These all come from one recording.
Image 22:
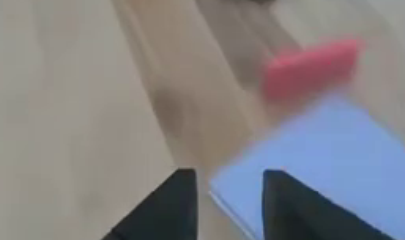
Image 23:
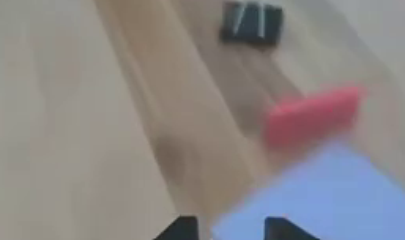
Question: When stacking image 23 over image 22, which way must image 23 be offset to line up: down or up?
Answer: up

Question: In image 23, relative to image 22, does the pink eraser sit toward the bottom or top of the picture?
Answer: bottom

